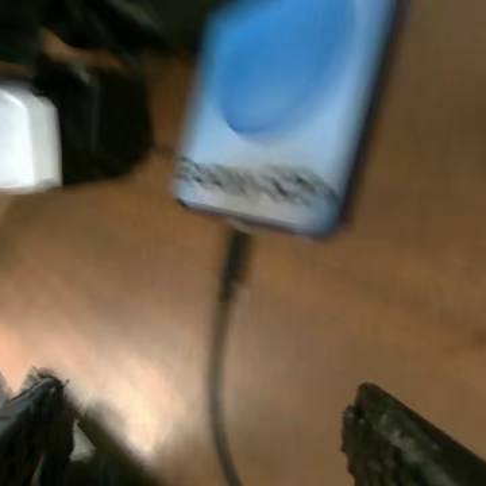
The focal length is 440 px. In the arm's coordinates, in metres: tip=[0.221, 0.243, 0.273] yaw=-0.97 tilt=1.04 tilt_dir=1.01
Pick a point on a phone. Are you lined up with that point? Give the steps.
Phone: pixel (292, 54)
Spot straight below the gripper: (446, 451)
Offset right in the picture ≈ 0.024 m, ignoring height (the point only appears left of the landing spot because of the viewpoint)
Offset up in the picture ≈ 0.101 m
Picture right, in the arm's axes = (cos(yaw), sin(yaw)) = (cos(-0.97), sin(-0.97)) = (0.565, -0.825)
Picture up, in the arm's axes = (-sin(yaw), cos(yaw)) = (0.825, 0.565)
Move = offset right × picture right + offset up × picture up = 0.024 × (0.565, -0.825) + 0.101 × (0.825, 0.565) = (0.097, 0.037) m
New position = tip + move = (0.221, 0.243) + (0.097, 0.037) = (0.318, 0.280) m
Distance to move = √(0.097² + 0.037²) = 0.104 m
Lined up (within 0.02 m)? 0.104 ≥ 0.02, so no
